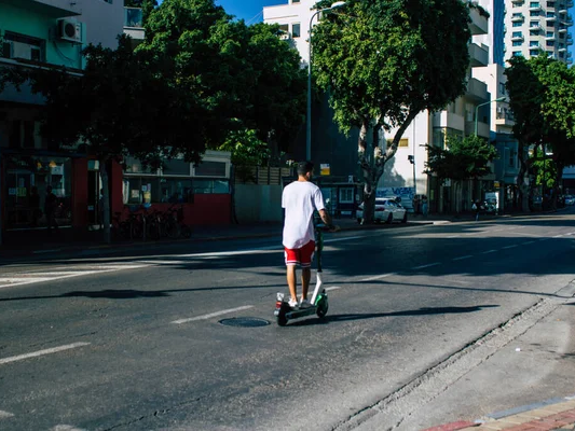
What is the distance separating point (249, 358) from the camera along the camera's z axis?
645 cm

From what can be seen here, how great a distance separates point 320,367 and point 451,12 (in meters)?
30.9

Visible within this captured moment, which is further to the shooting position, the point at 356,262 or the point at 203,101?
the point at 203,101

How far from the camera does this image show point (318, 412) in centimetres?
498

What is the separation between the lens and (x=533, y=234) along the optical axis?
28.4m

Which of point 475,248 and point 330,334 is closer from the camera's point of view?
point 330,334

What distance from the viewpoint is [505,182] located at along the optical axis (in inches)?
3059

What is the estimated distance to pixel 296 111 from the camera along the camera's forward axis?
49768 mm

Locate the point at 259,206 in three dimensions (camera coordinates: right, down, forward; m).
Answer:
(-1.53, -0.50, 36.39)

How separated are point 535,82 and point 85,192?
47053 millimetres

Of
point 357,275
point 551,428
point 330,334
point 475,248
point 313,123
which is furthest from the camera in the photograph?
point 313,123

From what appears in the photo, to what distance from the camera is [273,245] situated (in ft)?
70.7

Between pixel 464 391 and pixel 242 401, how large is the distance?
1899 mm

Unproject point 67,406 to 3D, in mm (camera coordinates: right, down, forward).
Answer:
(-1601, 1393, 4845)

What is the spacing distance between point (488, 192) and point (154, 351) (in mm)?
63944

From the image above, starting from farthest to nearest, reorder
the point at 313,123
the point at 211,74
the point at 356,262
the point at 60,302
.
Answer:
the point at 313,123 → the point at 211,74 → the point at 356,262 → the point at 60,302

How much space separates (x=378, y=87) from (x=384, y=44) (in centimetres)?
207

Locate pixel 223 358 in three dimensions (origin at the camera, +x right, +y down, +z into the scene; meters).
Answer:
(-0.61, 1.37, 6.42)

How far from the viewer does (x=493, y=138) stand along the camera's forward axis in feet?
240

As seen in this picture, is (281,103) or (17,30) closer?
(17,30)

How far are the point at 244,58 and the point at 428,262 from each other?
107ft

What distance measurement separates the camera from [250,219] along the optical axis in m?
36.0

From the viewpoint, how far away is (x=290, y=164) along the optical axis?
156 ft
